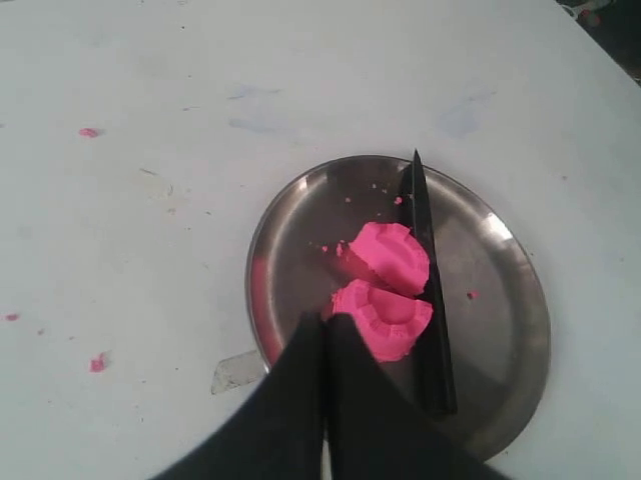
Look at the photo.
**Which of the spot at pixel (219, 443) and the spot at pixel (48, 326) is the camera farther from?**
the spot at pixel (48, 326)

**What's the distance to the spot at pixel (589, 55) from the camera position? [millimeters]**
approx. 669mm

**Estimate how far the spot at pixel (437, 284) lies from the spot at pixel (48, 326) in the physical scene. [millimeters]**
approx. 287mm

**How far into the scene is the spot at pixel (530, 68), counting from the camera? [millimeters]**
approx. 618mm

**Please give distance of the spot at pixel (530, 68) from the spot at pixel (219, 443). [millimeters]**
approx. 654mm

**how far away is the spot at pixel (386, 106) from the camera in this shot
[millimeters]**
approx. 517mm

